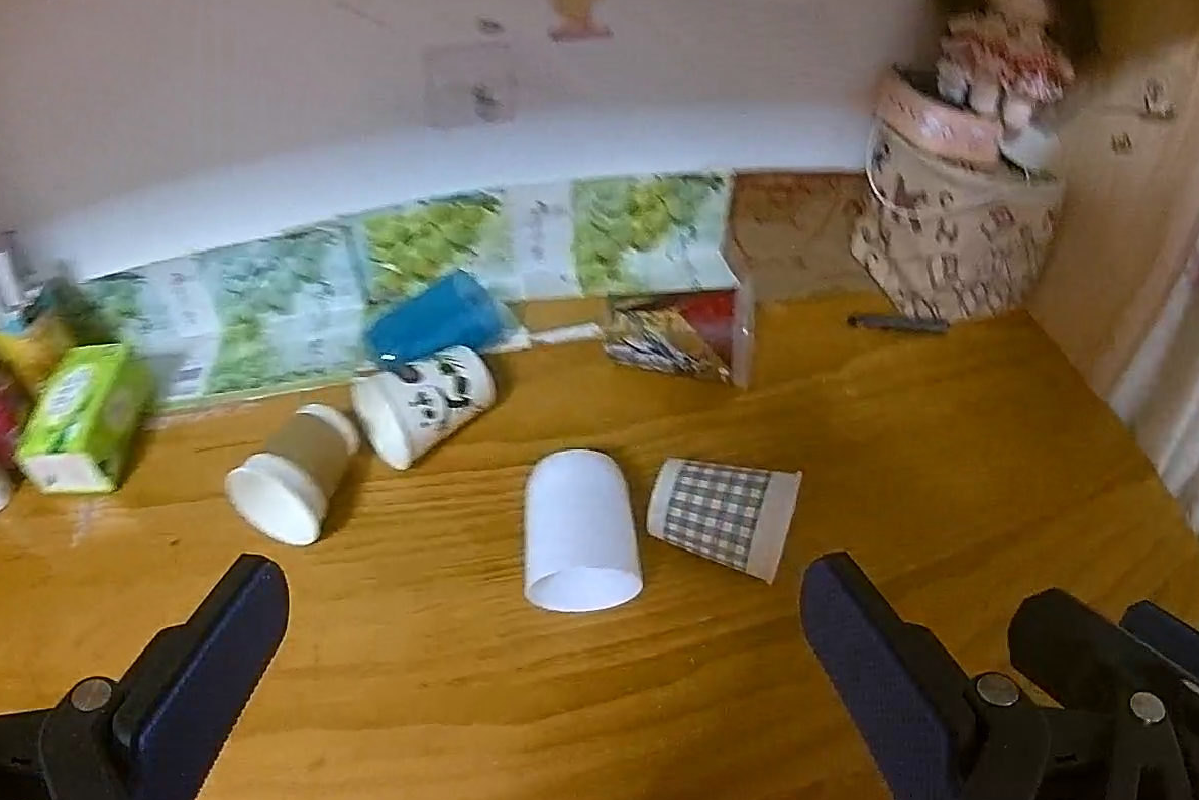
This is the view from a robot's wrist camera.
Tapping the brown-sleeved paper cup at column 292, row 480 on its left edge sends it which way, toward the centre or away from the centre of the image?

Toward the centre.

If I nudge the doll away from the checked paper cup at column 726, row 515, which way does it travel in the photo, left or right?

Right.

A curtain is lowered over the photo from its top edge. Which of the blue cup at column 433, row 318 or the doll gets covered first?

The doll.

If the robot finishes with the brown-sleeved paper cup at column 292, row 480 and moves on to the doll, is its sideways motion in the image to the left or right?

Right.

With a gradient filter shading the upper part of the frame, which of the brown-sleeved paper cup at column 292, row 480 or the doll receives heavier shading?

The doll.

